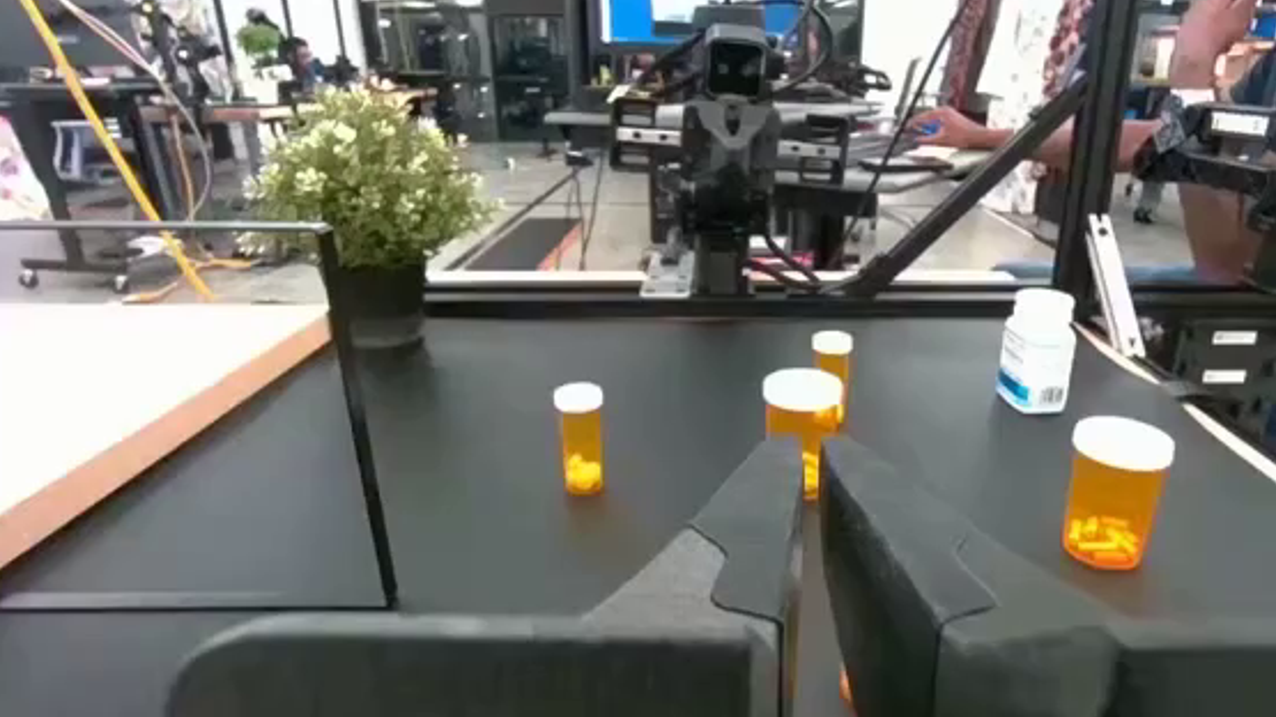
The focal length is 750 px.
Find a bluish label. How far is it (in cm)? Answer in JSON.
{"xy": [1038, 357], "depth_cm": 53.2}
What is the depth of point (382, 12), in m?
4.448
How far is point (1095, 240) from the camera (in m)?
0.723
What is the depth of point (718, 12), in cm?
60.9
